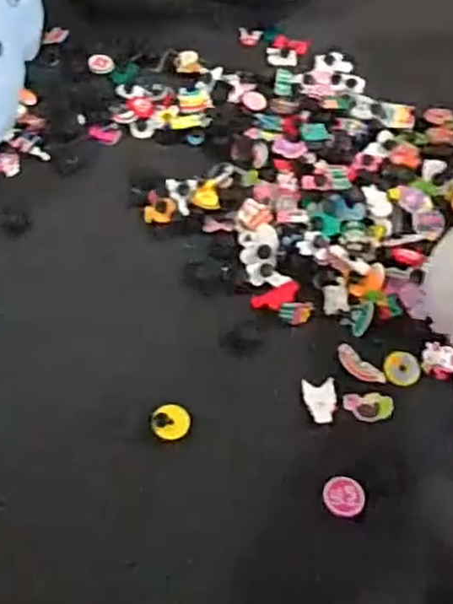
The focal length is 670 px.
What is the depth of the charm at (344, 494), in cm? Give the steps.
Edges: (321, 497), (366, 497)
Actual size ≈ 2.9 cm
Size in pixels = 366 - 321 = 45 px
Depth = focal length × actual size / size in pixels = 670 × 2.9 / 45 = 43.2 cm
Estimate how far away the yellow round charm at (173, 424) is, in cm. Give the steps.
Edges: (149, 422), (191, 422)
Actual size ≈ 2.9 cm
Size in pixels = 191 - 149 = 42 px
Depth = focal length × actual size / size in pixels = 670 × 2.9 / 42 = 46.3 cm
